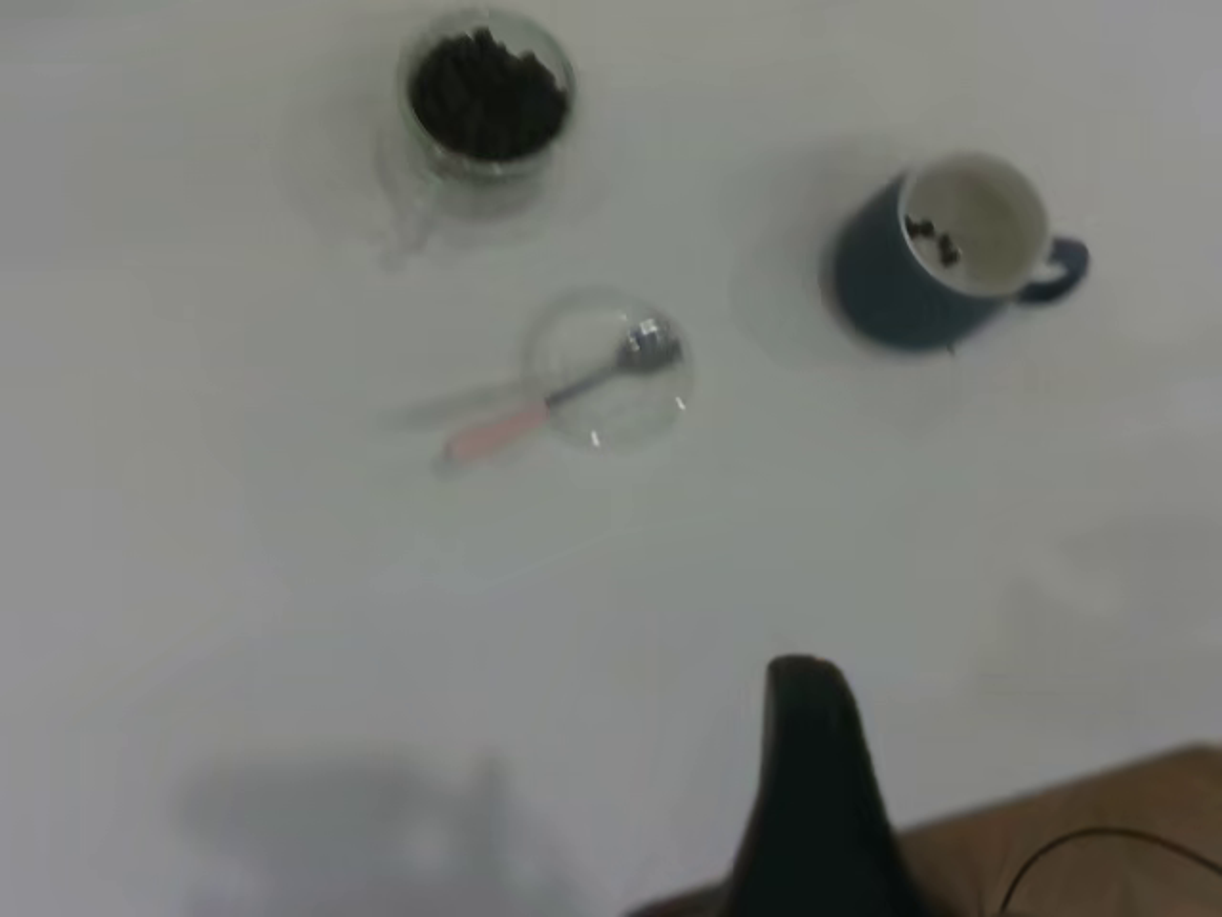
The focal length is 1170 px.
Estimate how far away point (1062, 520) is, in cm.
64.5
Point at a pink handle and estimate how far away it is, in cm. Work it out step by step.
Position in the image: (482, 440)
Endpoints: (445, 454), (547, 415)
Apparent size = sqrt((547 - 445)^2 + (454 - 415)^2) = 109 px
True size: about 5.6 cm
Distance from the camera = focal length * true size / apparent size = 1170 * 5.6 / 109 = 60.1 cm
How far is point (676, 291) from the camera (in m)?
0.633
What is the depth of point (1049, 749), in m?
0.614
